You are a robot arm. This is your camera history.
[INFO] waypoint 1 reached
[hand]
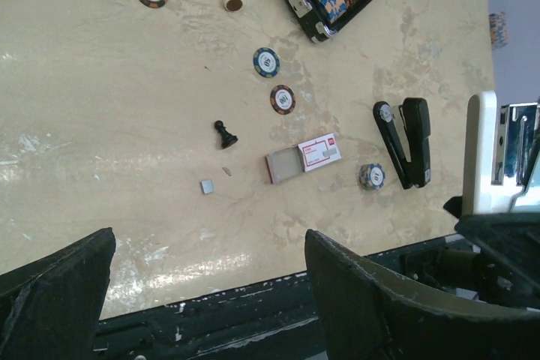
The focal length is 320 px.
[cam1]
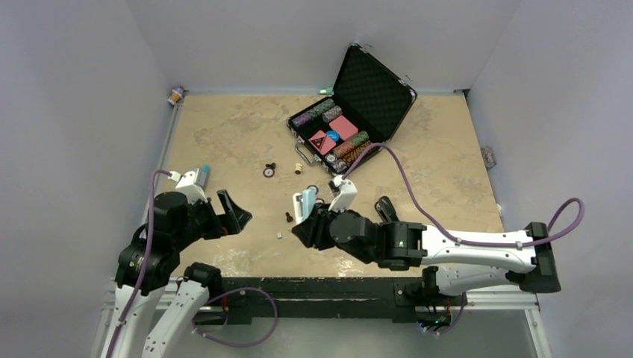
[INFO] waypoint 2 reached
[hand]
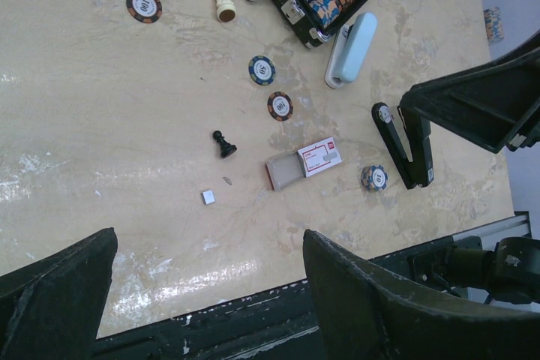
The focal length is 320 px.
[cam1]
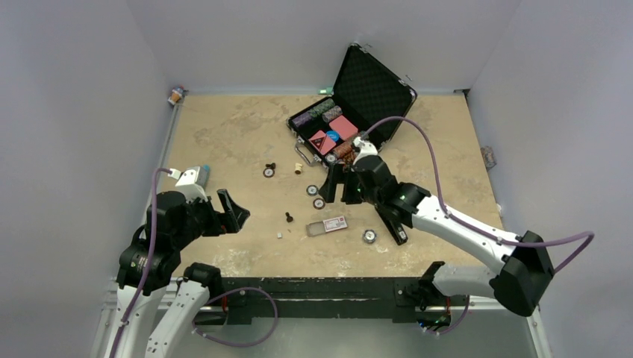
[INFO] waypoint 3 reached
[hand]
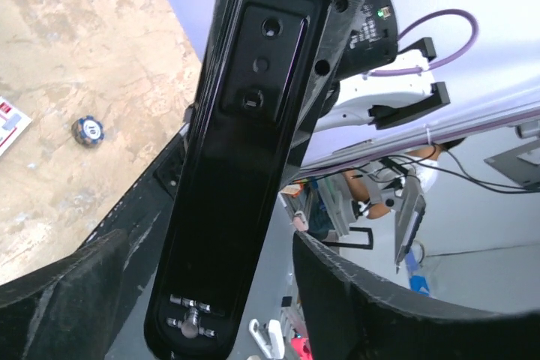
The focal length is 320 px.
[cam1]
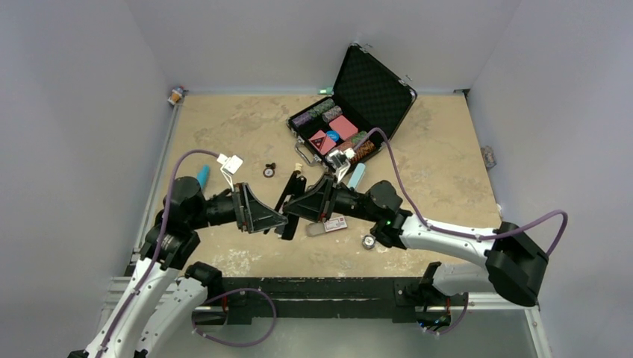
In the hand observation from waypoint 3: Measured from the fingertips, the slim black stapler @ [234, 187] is 4 cm away.
